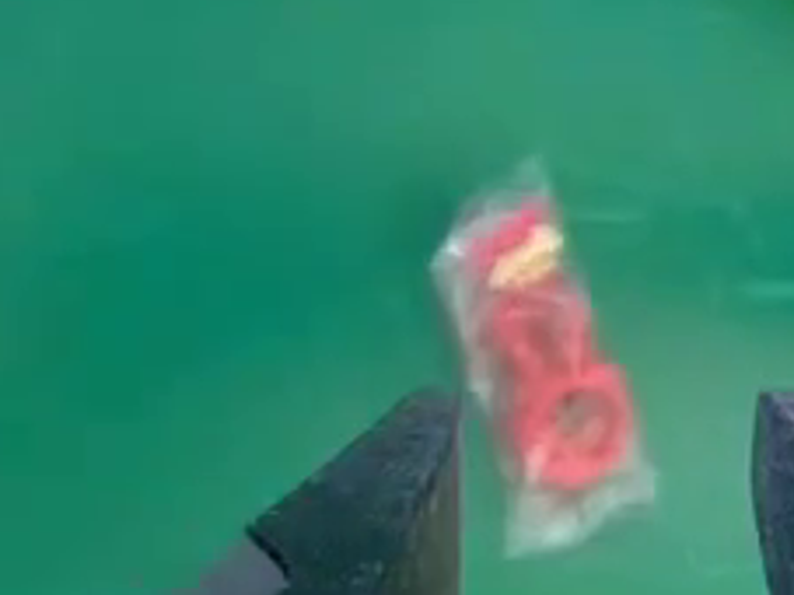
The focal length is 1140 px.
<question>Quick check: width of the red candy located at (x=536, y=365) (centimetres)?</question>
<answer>2.7 centimetres.</answer>
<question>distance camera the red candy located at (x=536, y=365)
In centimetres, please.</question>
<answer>22.7 centimetres.</answer>
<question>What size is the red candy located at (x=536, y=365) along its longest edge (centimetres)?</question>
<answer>7.5 centimetres.</answer>
